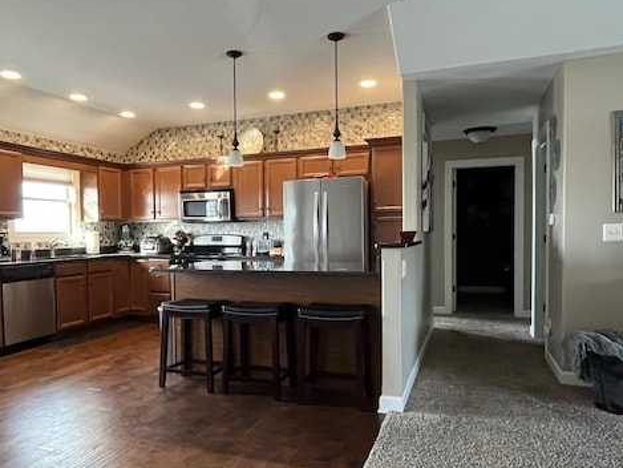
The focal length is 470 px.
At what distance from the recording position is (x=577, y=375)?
3.07 meters

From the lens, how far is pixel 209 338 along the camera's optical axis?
3.35 metres

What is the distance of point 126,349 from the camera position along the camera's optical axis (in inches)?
190

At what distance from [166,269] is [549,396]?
115 inches

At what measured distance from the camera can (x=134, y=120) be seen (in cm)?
621

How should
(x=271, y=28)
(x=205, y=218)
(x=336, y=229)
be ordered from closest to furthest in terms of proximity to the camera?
1. (x=271, y=28)
2. (x=336, y=229)
3. (x=205, y=218)

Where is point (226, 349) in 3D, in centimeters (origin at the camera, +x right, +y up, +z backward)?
(-63, -85, -342)

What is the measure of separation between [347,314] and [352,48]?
218cm

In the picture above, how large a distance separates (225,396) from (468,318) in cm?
381

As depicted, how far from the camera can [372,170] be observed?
5343 mm

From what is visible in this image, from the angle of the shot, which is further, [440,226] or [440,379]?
[440,226]

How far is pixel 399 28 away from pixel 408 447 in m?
2.67

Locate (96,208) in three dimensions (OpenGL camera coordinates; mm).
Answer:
(-2870, 342, -6166)

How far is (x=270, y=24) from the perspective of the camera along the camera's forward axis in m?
3.31

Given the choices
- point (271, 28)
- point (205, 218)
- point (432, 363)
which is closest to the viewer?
point (271, 28)

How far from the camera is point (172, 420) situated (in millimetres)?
2929

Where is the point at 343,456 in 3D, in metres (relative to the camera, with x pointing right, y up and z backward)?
(0.17, -1.19, -2.47)

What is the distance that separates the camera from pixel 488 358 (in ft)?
13.8

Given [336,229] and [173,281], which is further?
[336,229]

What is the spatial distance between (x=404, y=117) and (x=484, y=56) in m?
0.69

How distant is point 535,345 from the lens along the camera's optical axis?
15.2ft

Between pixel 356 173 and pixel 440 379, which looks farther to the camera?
pixel 356 173

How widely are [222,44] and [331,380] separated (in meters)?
2.68
